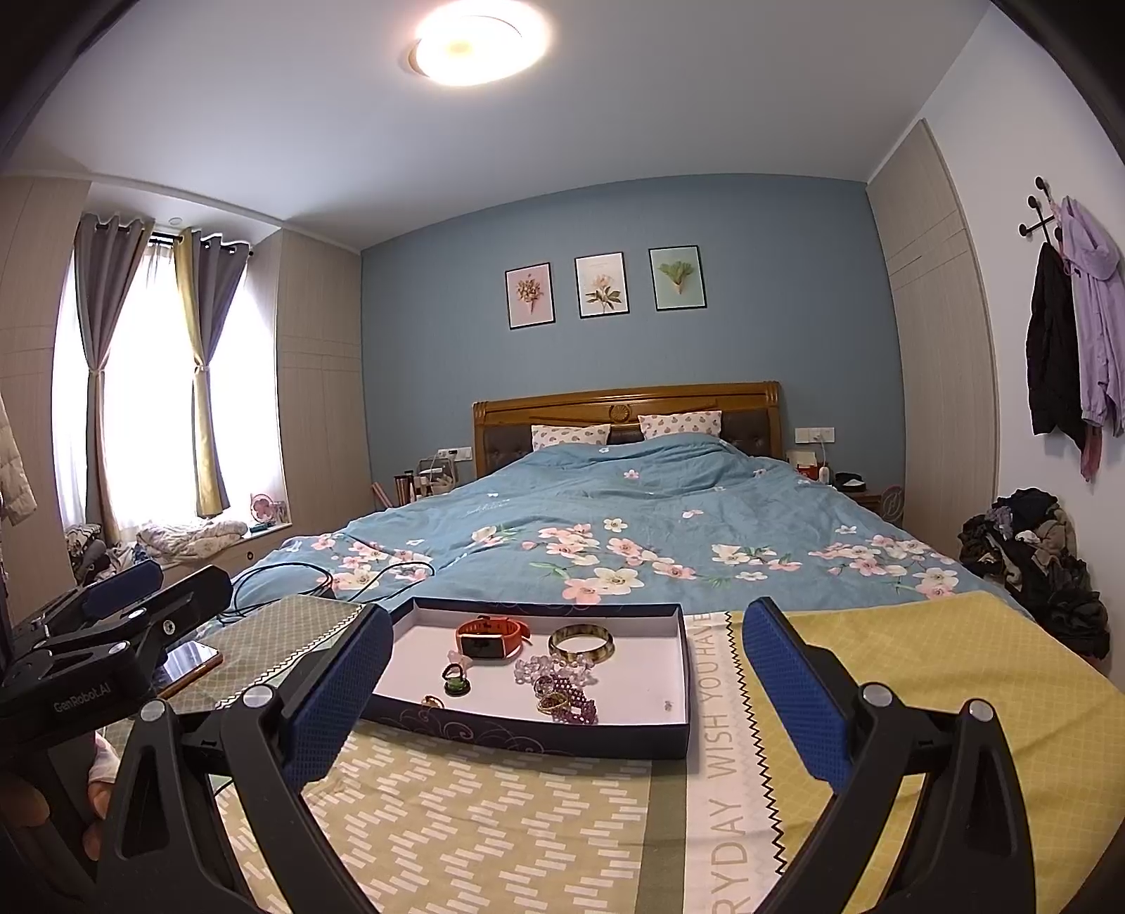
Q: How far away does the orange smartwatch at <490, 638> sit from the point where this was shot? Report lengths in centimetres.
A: 37.7 centimetres
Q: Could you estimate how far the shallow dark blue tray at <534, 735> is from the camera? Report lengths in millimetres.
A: 249 millimetres
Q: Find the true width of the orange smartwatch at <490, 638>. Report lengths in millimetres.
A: 65 millimetres
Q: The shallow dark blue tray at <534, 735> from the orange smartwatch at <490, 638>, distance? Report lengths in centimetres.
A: 13.9 centimetres
